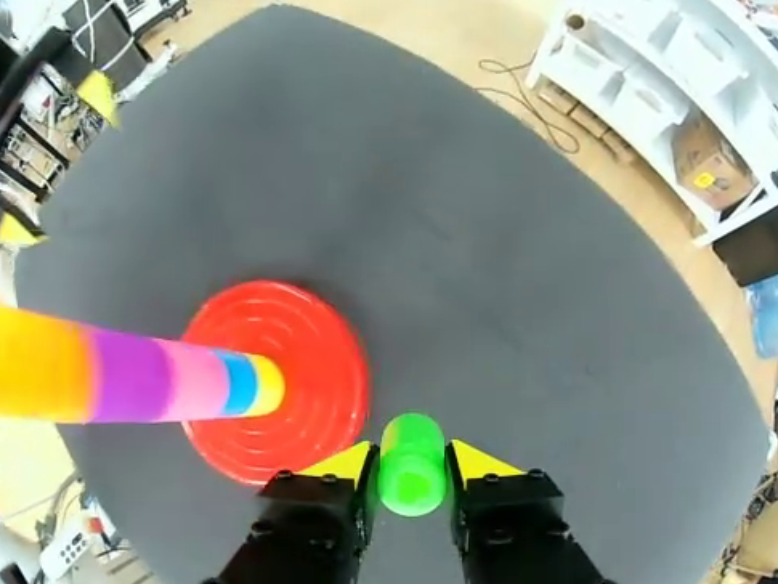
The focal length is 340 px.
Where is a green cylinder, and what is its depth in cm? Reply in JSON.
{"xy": [414, 474], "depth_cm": 9.4}
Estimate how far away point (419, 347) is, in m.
0.28
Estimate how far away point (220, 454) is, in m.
0.23
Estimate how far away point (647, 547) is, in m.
0.26
